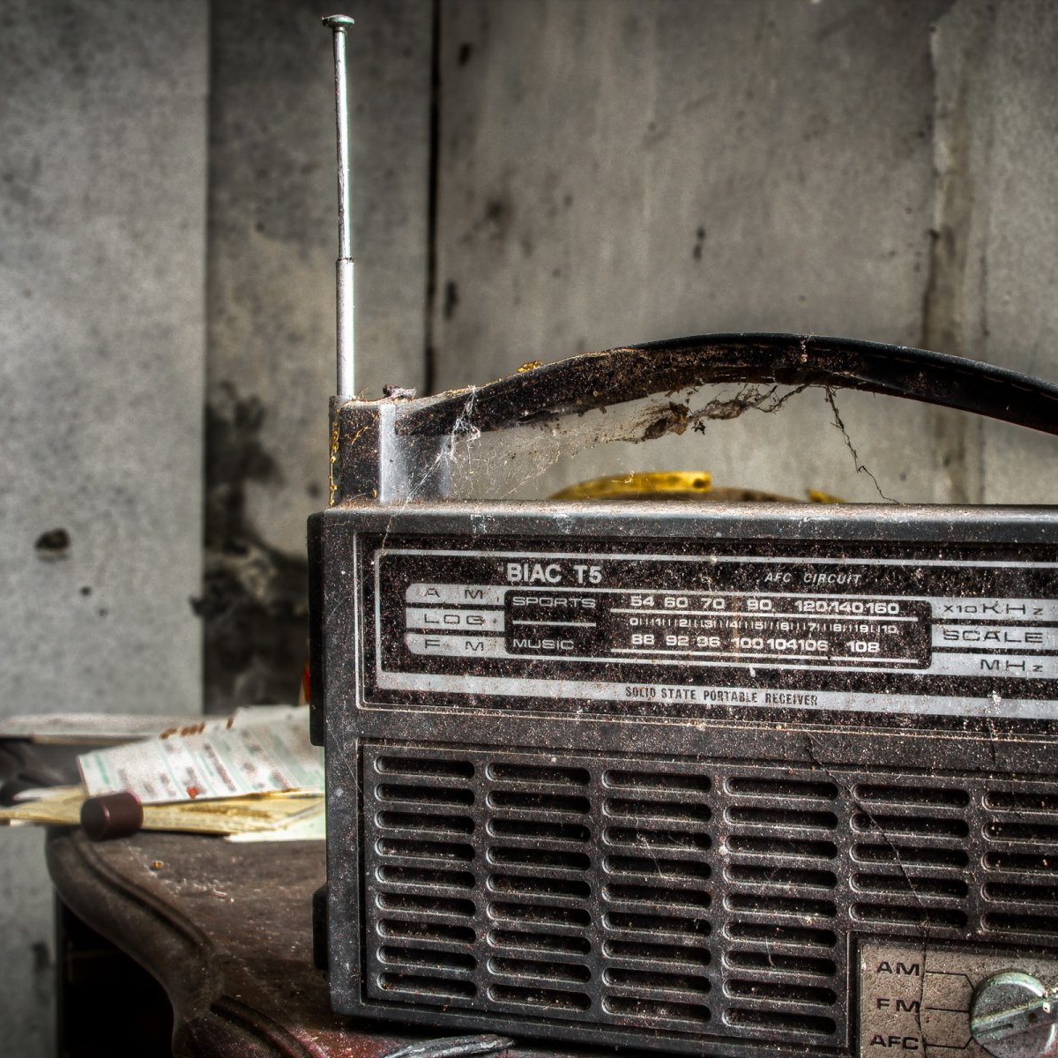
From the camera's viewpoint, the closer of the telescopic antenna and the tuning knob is the tuning knob.
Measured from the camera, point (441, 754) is 0.419 m away.
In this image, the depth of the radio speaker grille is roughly 0.403 m.
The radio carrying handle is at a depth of 0.430 m.
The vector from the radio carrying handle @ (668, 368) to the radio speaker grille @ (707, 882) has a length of 0.133 m.
